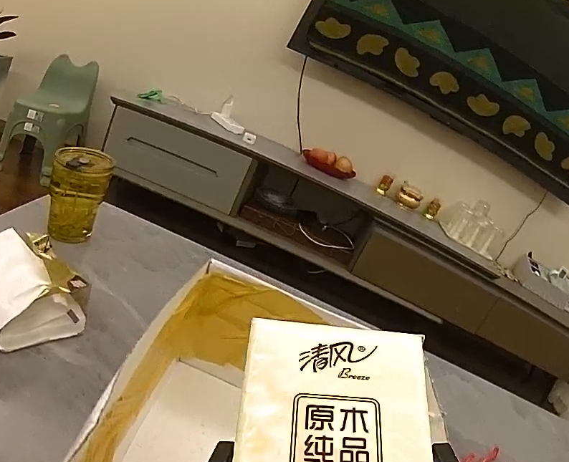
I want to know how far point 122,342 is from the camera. 42.5 cm
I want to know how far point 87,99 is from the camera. 182.4 cm
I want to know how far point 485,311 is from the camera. 160.1 cm
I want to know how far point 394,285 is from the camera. 163.4 cm
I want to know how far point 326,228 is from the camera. 184.0 cm
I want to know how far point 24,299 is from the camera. 33.9 cm
